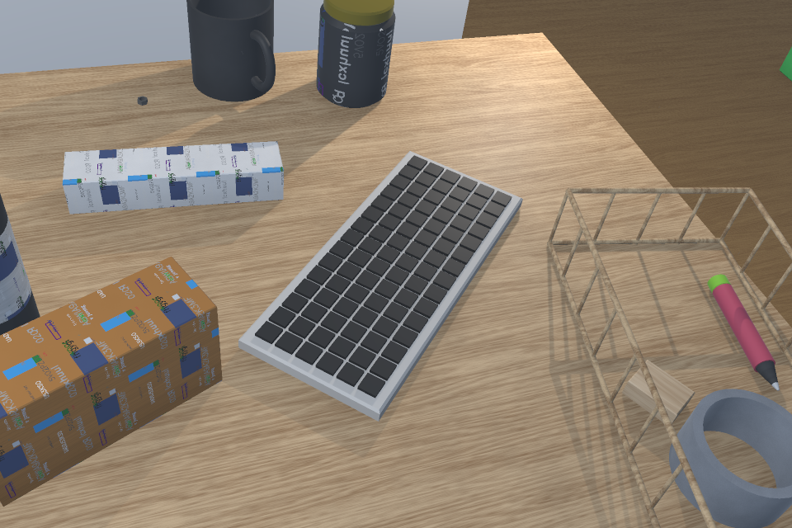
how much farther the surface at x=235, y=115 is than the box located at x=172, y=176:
0.136 meters
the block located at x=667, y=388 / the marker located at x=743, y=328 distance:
0.115 meters
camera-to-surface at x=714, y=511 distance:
0.574 meters
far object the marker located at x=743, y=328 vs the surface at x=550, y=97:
The surface at x=550, y=97
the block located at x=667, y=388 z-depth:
0.636 meters
